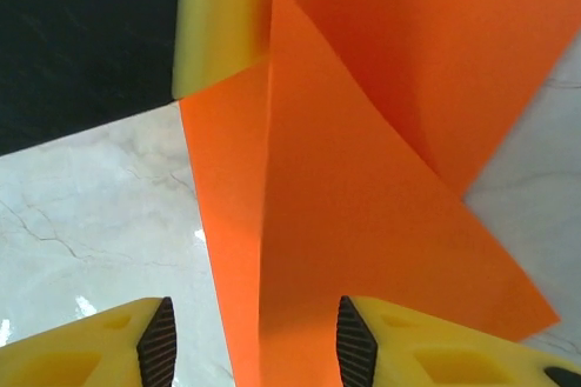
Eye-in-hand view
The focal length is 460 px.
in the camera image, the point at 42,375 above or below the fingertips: Below
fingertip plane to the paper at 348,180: 3.2 centimeters
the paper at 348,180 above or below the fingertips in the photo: Above
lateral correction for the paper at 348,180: Right
